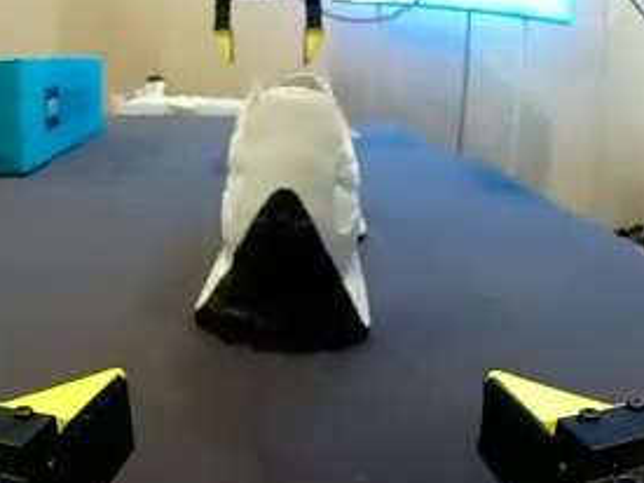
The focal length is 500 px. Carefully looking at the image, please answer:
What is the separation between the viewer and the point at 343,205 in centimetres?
23.8

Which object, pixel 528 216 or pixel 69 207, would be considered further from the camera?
pixel 528 216

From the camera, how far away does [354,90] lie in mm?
2342

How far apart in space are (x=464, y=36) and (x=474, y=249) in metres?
2.09

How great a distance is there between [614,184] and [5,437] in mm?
3051

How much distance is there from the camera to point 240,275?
0.24 meters

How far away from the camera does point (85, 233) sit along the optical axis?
0.37 m

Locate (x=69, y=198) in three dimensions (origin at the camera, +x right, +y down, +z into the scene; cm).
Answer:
(-25.2, -3.9, 44.8)

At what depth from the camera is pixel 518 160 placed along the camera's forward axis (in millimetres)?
2357

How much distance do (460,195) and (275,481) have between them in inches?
18.37

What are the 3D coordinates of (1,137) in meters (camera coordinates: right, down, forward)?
(-0.380, -0.115, 0.489)

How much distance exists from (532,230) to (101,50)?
256.3 cm

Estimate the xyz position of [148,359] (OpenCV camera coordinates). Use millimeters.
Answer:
(-82, 58, 223)

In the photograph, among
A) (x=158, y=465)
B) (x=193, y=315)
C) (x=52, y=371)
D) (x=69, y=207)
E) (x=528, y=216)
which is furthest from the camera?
(x=528, y=216)

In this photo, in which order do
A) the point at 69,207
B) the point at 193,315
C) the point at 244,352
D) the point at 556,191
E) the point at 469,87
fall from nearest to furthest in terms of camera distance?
the point at 244,352 < the point at 193,315 < the point at 69,207 < the point at 469,87 < the point at 556,191

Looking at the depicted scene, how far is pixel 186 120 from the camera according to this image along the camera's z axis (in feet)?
3.38

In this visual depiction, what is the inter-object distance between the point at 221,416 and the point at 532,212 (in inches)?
17.14

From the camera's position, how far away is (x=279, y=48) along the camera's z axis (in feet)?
7.55

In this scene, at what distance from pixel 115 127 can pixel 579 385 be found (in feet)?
2.99

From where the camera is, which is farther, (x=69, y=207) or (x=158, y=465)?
(x=69, y=207)

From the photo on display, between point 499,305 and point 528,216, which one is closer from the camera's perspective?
point 499,305

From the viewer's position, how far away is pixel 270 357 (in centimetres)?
23.9

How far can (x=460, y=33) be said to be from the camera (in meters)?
2.15
